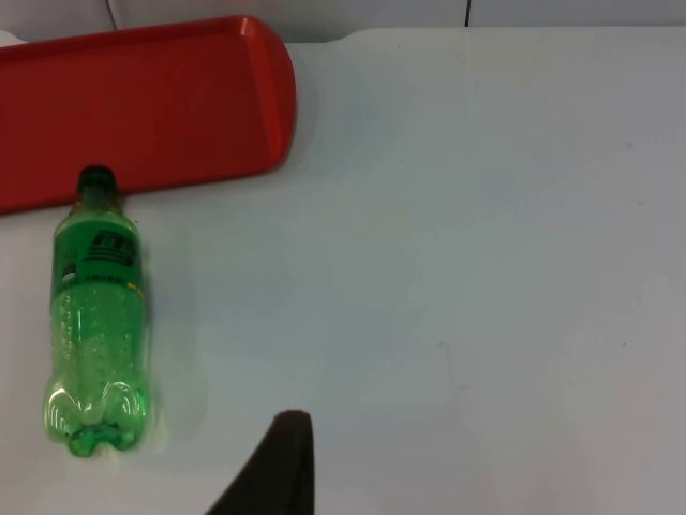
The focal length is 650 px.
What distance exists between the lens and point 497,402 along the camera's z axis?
434mm

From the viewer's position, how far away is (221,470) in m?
0.41

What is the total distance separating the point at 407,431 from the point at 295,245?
183mm

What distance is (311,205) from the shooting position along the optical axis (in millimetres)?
557

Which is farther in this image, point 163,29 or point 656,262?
point 163,29

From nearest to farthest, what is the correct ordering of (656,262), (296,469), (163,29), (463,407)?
(296,469) → (463,407) → (656,262) → (163,29)

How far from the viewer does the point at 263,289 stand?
0.50 m

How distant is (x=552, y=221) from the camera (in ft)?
1.75

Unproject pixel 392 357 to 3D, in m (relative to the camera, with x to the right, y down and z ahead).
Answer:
(0.036, 0.057, 0.458)

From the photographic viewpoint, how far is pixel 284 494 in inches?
3.26

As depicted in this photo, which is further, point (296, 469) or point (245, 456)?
point (245, 456)

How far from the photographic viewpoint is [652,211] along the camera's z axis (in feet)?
1.77

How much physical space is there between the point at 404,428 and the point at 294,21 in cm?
50.0

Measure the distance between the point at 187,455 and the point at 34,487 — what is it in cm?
9.4

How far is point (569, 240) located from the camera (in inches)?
20.51

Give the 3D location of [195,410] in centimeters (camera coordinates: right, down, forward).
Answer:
(-9.7, 9.0, 43.8)

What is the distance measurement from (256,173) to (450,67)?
0.25m

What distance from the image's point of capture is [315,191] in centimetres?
56.7

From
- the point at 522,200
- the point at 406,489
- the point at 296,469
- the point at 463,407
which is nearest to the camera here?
the point at 296,469

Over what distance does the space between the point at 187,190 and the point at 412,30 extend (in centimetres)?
32.6

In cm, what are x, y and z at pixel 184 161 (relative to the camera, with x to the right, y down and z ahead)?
(-14.2, -10.4, 59.5)

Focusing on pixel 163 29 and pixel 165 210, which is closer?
pixel 165 210

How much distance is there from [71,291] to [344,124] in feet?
1.00
